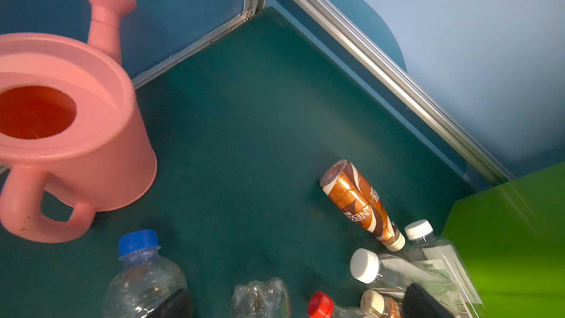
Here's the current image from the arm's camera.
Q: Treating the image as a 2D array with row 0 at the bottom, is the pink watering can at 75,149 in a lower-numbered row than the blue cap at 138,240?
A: No
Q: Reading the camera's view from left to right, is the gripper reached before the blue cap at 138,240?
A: No
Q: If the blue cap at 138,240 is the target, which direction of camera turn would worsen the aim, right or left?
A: Right
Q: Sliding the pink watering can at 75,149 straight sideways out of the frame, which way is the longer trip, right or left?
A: Right
